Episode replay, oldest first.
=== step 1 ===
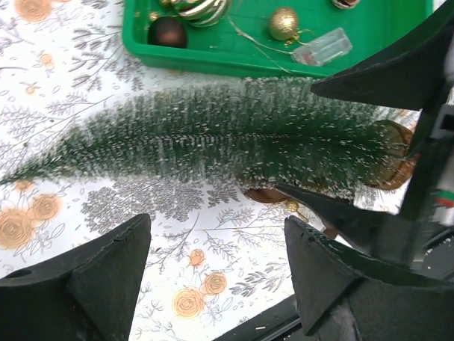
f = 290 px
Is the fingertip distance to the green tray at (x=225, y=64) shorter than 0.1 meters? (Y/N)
N.
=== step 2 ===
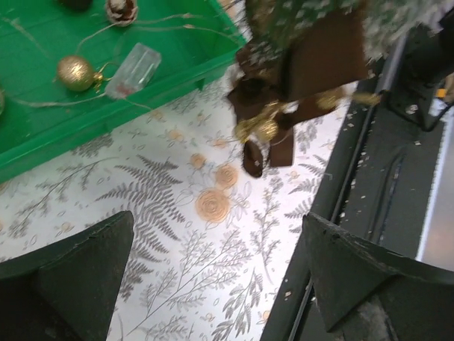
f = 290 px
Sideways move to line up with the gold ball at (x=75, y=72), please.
Left: 0.155 meters.
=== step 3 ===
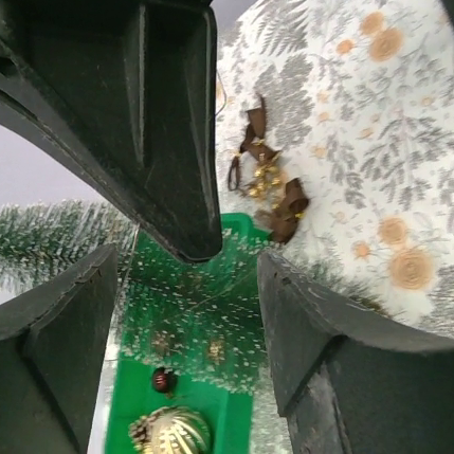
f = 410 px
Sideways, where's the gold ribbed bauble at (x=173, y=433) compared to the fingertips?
Left: 0.019 meters.
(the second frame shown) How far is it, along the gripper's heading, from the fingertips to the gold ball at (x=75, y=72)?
Roughly 0.208 meters.
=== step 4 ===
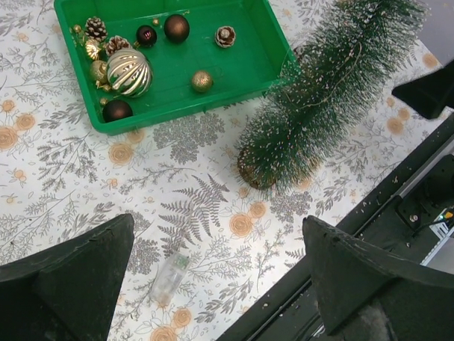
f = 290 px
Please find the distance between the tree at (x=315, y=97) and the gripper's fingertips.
Roughly 0.208 meters.
